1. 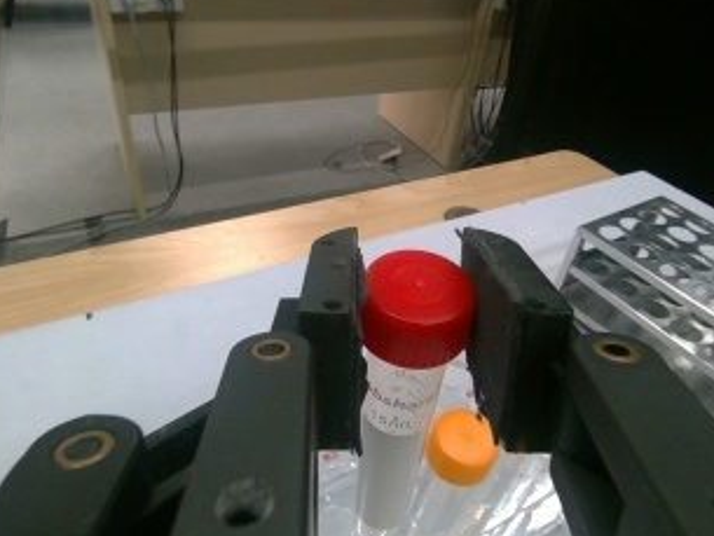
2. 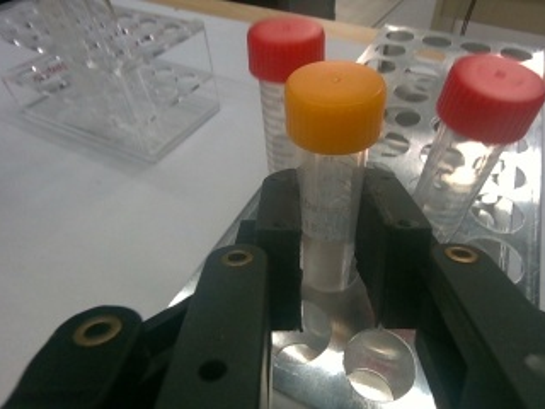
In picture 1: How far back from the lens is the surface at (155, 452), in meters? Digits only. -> 0.063
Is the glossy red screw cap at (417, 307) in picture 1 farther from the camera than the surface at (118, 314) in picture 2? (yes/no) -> yes
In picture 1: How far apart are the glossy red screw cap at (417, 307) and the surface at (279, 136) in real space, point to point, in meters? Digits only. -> 2.134
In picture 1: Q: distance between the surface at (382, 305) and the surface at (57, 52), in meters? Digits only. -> 3.375
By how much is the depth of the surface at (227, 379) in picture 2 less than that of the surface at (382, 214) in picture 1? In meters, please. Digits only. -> 0.461
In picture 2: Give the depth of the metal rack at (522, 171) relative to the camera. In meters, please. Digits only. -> 0.141
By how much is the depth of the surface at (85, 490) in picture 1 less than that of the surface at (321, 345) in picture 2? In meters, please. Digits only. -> 0.051
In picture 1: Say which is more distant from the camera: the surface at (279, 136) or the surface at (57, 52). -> surface at (57, 52)
